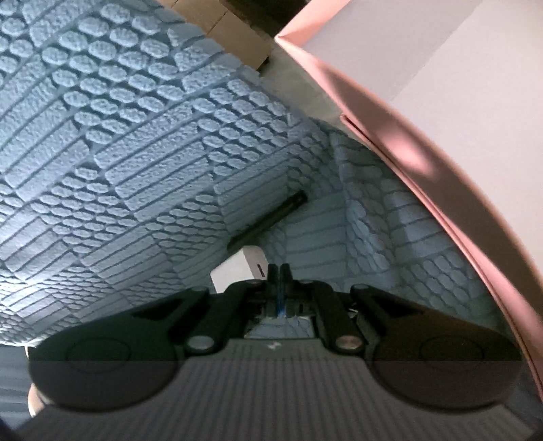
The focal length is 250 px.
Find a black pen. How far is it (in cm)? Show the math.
Position in the image: (271, 217)
Opposite edges: (228, 252), (306, 195)
Apparent size = sqrt((306 - 228)^2 + (252 - 195)^2) = 97 px
Real size: about 10.4 cm
Depth = focal length * real size / apparent size = 250 * 10.4 / 97 = 26.8 cm
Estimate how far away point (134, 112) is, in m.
0.118
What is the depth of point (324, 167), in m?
0.260
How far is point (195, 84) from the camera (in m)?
0.129
